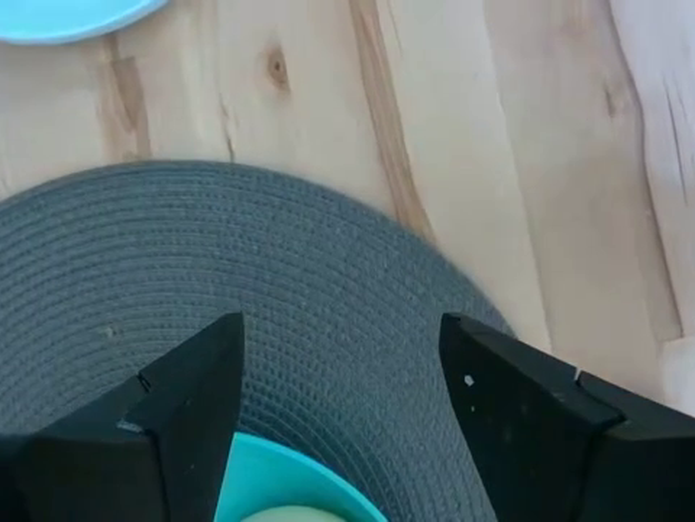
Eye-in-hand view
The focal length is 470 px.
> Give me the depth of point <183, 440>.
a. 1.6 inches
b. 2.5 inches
b
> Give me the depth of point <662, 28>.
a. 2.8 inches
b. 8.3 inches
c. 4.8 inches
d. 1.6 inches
b
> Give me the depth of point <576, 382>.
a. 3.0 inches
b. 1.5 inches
a
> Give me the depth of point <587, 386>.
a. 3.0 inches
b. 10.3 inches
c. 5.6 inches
a
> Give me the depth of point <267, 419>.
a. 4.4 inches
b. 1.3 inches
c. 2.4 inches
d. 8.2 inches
d
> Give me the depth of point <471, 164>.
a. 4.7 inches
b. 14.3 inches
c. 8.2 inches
c
